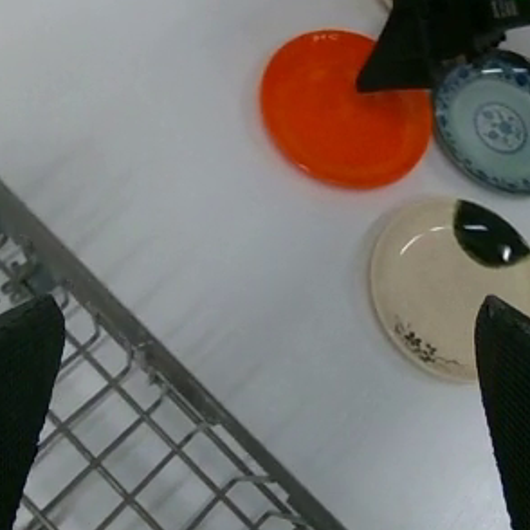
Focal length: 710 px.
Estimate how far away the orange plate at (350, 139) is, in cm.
59.6
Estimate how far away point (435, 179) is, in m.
0.61
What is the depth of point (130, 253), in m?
0.52
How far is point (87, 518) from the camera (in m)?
0.45
